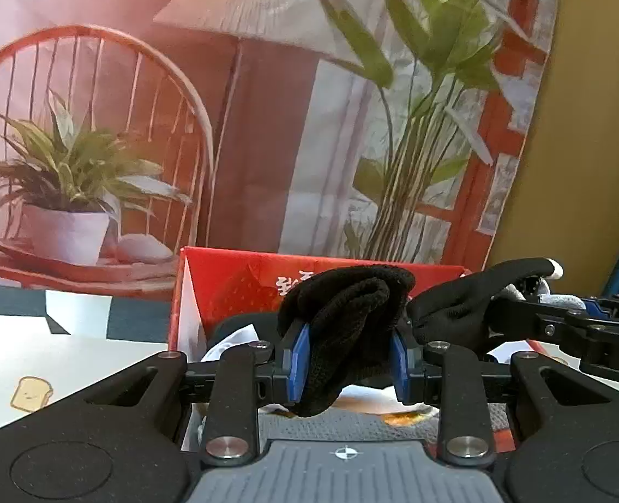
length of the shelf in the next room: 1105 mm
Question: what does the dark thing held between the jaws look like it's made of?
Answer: it looks like it's made of soft black fabric.

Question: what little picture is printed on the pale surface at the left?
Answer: a slice of bread

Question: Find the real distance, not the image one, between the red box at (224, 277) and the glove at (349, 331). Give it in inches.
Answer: 9.6

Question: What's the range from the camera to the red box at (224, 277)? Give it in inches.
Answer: 14.0

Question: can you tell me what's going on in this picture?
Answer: a gripper with blue pads is holding a bunched-up black fabric item over an open red box, with a backdrop of a chair and potted plants behind it.

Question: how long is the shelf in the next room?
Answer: 1105 mm

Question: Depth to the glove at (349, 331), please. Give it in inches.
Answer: 5.1

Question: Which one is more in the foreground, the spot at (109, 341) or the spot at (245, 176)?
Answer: spot at (109, 341)

